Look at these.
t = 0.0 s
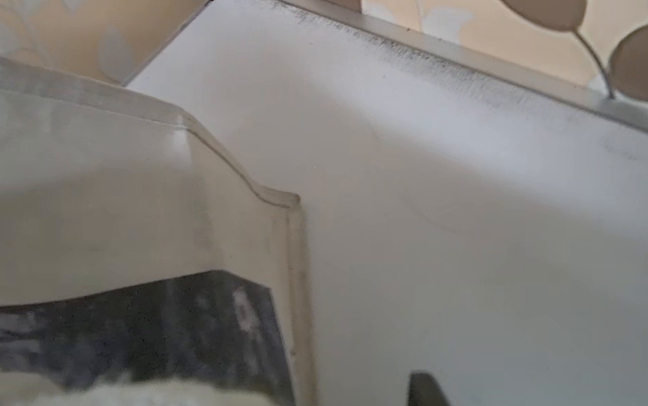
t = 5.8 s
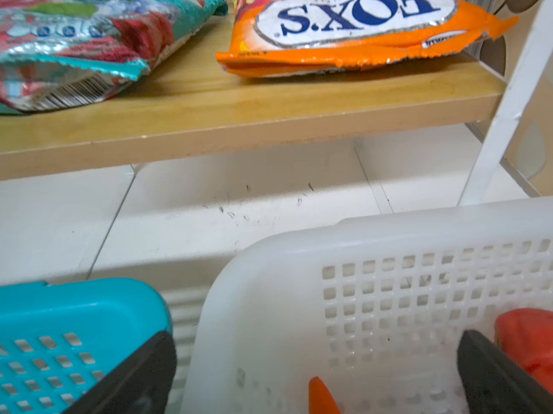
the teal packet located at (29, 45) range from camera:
111 millimetres
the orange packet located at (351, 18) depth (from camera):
126 millimetres
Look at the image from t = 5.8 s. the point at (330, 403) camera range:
169 millimetres
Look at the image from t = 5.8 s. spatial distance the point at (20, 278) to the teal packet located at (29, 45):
255 millimetres
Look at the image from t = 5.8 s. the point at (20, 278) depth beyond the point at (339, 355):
122 millimetres
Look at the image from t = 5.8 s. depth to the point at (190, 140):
113 millimetres
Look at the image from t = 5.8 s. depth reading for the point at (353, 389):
182 millimetres
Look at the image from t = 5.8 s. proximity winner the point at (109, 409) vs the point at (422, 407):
The point at (109, 409)
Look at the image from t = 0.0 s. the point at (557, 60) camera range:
399 millimetres
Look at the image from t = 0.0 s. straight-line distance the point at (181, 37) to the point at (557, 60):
425 millimetres
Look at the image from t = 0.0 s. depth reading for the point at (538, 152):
373 millimetres
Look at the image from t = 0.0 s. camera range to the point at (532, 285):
331 millimetres
